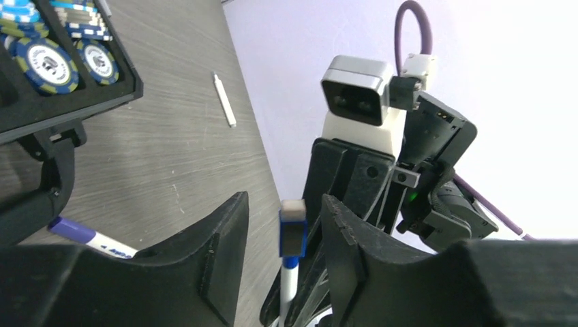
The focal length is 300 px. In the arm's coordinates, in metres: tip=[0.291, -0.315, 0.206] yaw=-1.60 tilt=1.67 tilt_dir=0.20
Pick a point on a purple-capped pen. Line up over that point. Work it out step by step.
Purple-capped pen: pixel (67, 228)
Going straight down, the gripper lands at: (21, 285)
Offset right in the picture ≈ -0.005 m, after correcting for the viewing angle (in raw pixels, the point is right of the landing spot)
Offset up in the picture ≈ 0.041 m
Picture right, in the arm's axes = (cos(yaw), sin(yaw)) = (cos(-1.60), sin(-1.60)) = (-0.029, -1.000)
Picture up, in the arm's axes = (-sin(yaw), cos(yaw)) = (1.000, -0.029)
Move = offset right × picture right + offset up × picture up = -0.005 × (-0.029, -1.000) + 0.041 × (1.000, -0.029) = (0.041, 0.004) m
Target = tip + move = (0.291, -0.315) + (0.041, 0.004) = (0.332, -0.311) m
Length of the move = √(0.041² + 0.004²) = 0.041 m
Lined up before the move (within 0.02 m)? 0.041 ≥ 0.02, so no
